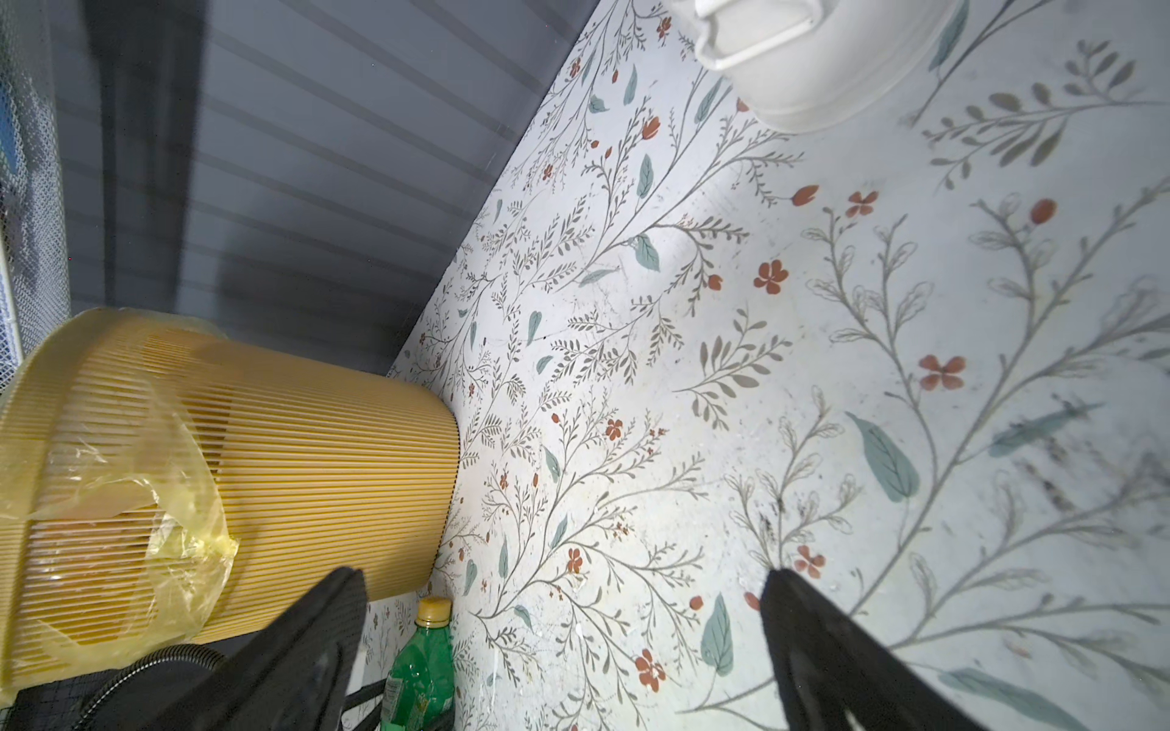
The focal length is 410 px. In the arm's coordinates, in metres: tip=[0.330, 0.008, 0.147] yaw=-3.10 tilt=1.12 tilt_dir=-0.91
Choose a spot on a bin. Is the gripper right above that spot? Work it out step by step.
Bin: at (285, 455)
Where the gripper would land: (801, 554)
Offset right in the image ~ -0.322 m
Offset up in the image ~ 0.060 m
Image right, in the arm's axes = (cos(yaw), sin(yaw)) = (cos(-3.10), sin(-3.10)) = (-0.999, -0.042)
Image up, in the arm's axes = (-sin(yaw), cos(yaw)) = (0.042, -0.999)
Move = offset right * image right + offset up * image up = -0.322 * (-0.999, -0.042) + 0.060 * (0.042, -0.999) = (0.324, -0.046) m
New position = tip + move = (0.330, 0.008) + (0.324, -0.046) = (0.654, -0.038) m
Length of the move = sqrt(0.324**2 + (-0.046)**2) = 0.327 m
Lined up (within 0.02 m)? 0.327 >= 0.02, so no
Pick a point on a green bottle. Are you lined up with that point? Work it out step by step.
Green bottle: at (421, 677)
Where the gripper would land: (801, 554)
Offset right in the image ~ -0.332 m
Offset up in the image ~ -0.108 m
Image right, in the arm's axes = (cos(yaw), sin(yaw)) = (cos(-3.10), sin(-3.10)) = (-0.999, -0.042)
Image up, in the arm's axes = (-sin(yaw), cos(yaw)) = (0.042, -0.999)
Move = offset right * image right + offset up * image up = -0.332 * (-0.999, -0.042) + (-0.108) * (0.042, -0.999) = (0.327, 0.122) m
New position = tip + move = (0.330, 0.008) + (0.327, 0.122) = (0.657, 0.130) m
Length of the move = sqrt(0.327**2 + 0.122**2) = 0.349 m
Lined up (within 0.02 m)? 0.349 >= 0.02, so no
